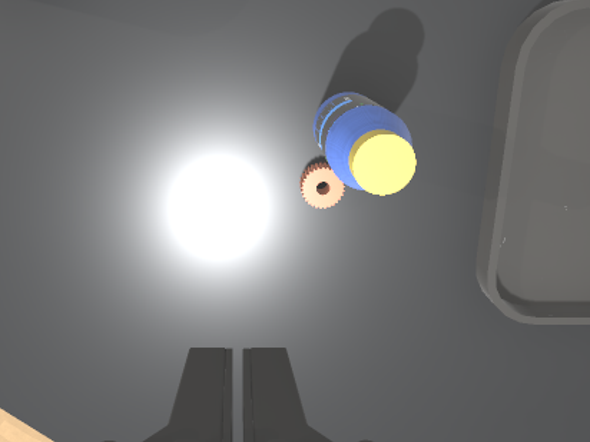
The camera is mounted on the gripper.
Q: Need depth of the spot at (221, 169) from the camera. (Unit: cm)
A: about 38.0cm
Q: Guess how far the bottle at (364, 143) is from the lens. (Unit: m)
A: about 0.267m
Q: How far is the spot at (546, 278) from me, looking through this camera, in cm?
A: about 42.2cm
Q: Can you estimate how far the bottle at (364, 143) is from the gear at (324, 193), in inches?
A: about 4.4in
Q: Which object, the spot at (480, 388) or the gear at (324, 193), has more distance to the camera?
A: the spot at (480, 388)
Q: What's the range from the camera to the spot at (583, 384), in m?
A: about 0.459m
